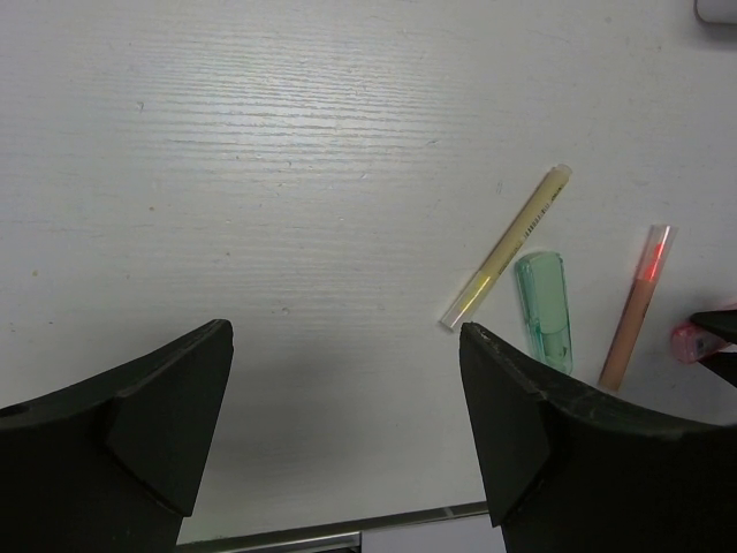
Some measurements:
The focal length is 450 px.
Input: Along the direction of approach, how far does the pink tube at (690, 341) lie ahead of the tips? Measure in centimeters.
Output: Something like 8.0 centimeters.
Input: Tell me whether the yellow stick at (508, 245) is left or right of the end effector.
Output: My answer: right.
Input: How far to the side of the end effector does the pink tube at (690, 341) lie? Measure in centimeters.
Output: 22.8 centimeters to the right, roughly.
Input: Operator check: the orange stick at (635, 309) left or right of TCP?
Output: Right, that's it.
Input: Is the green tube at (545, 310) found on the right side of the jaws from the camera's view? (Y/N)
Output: Y.
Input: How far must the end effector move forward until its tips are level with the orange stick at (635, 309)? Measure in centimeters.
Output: It's 9.1 centimeters.
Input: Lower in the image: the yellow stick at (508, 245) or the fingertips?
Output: The fingertips are lower in the image.
